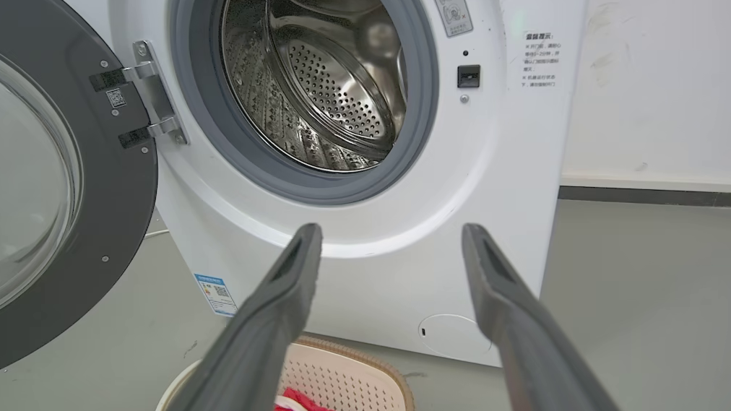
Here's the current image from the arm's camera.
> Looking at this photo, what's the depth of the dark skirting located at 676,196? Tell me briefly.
Approximately 87.7 centimeters.
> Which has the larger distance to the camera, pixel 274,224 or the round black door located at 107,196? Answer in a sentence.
I'd go with pixel 274,224.
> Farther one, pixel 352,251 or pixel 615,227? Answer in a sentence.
Pixel 615,227 is the farther one.
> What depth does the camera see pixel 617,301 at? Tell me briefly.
Close to 67.0 centimeters.
